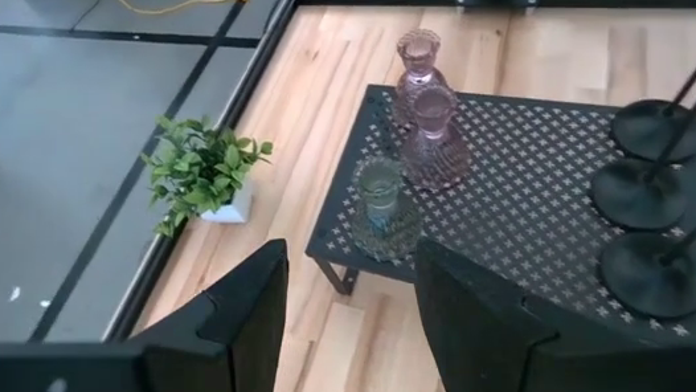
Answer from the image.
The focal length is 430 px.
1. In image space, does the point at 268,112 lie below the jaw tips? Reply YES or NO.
NO
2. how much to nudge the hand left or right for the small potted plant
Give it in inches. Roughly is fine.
6 inches to the left
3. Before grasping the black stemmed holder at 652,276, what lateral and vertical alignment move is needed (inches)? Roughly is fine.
10 inches to the right, 5 inches down
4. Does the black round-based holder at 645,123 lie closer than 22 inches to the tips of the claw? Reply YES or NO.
YES
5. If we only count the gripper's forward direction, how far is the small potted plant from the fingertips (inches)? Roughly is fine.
15 inches
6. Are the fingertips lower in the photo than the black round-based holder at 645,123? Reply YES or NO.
YES
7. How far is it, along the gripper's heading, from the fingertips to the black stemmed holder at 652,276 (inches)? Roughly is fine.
7 inches
